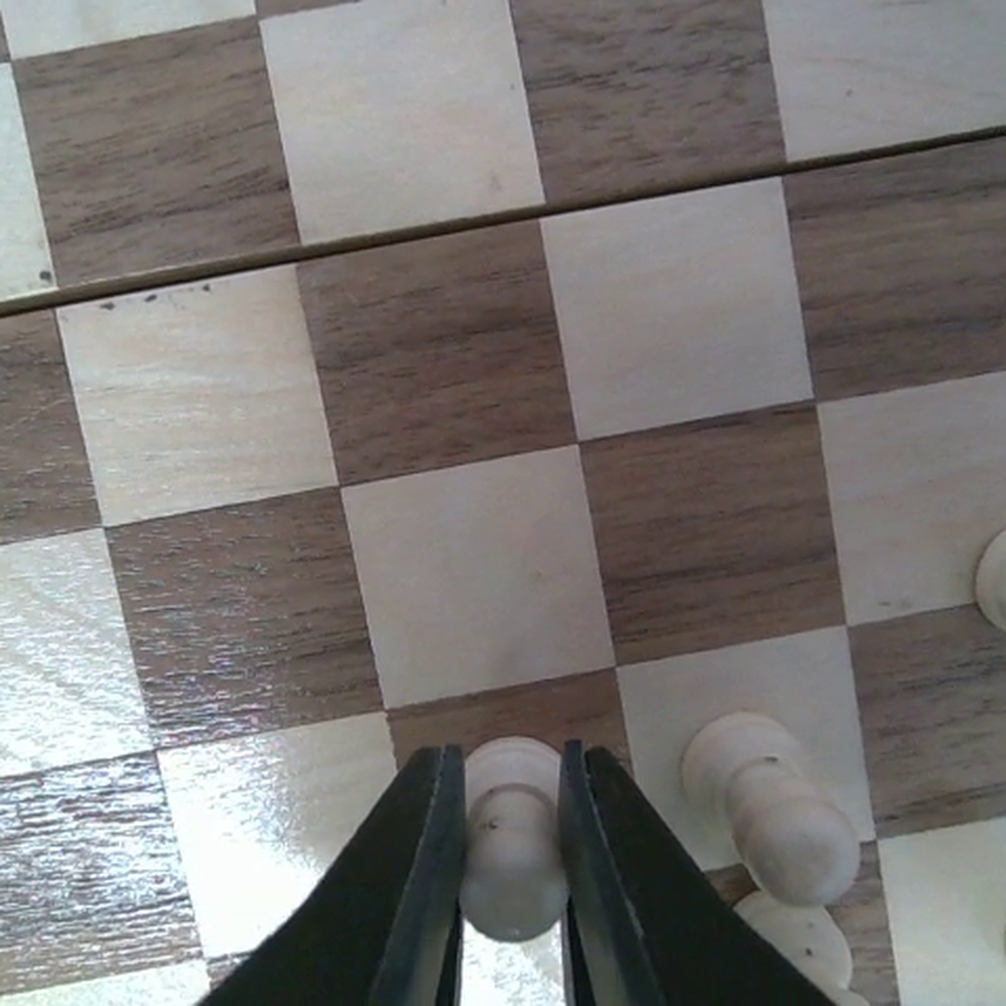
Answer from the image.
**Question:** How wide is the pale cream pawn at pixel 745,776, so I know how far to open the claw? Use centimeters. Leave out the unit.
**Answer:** 1.1

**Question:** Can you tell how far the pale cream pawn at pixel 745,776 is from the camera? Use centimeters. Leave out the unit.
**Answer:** 9.5

